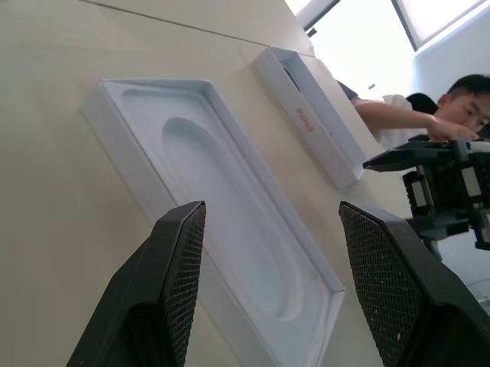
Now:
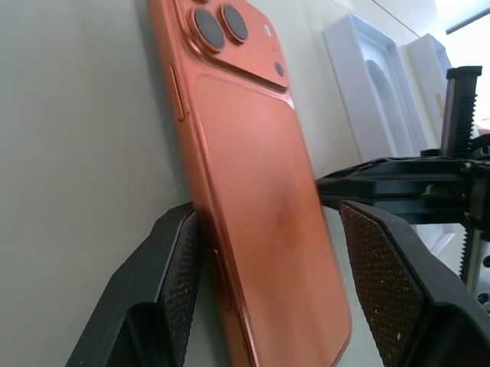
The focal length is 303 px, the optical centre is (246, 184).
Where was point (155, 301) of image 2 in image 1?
on the gripper
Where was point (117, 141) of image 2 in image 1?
out of view
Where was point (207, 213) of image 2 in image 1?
moved
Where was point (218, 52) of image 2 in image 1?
out of view
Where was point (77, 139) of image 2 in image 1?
out of view
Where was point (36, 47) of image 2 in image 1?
out of view
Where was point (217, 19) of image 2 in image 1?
out of view
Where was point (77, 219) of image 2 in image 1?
out of view
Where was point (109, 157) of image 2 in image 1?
out of view
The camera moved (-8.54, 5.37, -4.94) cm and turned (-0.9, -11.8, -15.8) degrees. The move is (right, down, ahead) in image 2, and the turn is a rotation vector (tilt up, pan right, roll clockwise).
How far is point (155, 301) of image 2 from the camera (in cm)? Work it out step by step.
Match in image 1: it moves with the camera, so can't triangulate
Depth ≈ 5.8 cm
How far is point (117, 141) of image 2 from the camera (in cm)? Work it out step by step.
Match in image 1: out of view, so can't triangulate
Depth ≈ 9.0 cm
